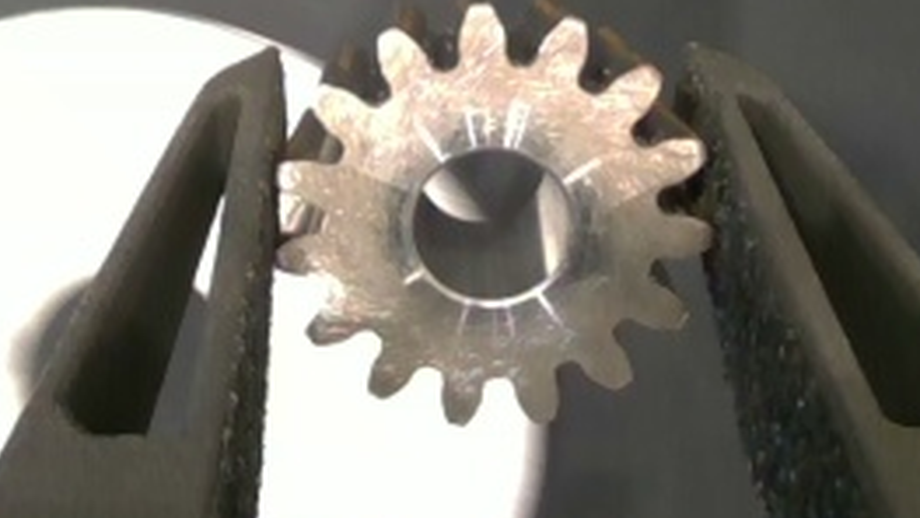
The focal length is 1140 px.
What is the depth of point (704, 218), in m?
0.108
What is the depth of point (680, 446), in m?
0.198
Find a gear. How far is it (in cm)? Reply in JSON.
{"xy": [414, 288], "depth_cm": 11.1}
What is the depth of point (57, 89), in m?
0.196
